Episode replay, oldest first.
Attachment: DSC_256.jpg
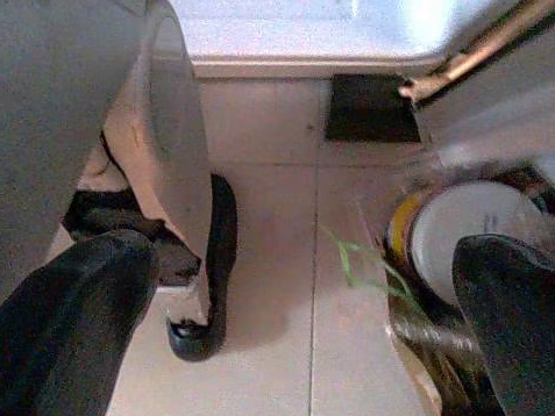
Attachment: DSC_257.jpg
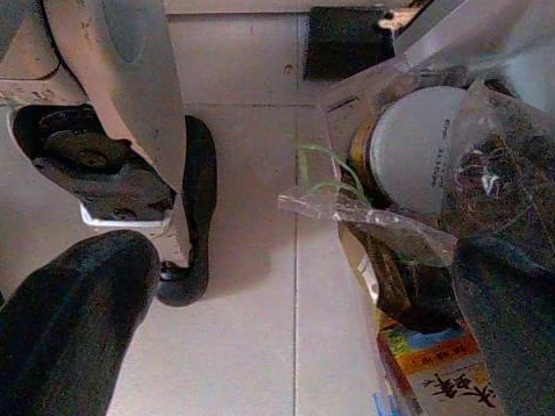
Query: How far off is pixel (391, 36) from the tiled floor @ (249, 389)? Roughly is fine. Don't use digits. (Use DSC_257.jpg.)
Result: forty-two centimetres
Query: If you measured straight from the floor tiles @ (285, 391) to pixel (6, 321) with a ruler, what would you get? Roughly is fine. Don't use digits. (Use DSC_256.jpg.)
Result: fifty-two centimetres
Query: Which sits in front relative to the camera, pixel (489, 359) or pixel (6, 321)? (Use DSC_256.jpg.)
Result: pixel (6, 321)
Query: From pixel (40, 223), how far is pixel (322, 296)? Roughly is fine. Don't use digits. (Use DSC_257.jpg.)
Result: thirty-three centimetres
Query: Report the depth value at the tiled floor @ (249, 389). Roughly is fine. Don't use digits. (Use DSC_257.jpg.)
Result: fifty-five centimetres
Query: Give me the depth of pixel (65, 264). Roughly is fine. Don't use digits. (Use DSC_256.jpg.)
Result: eight centimetres
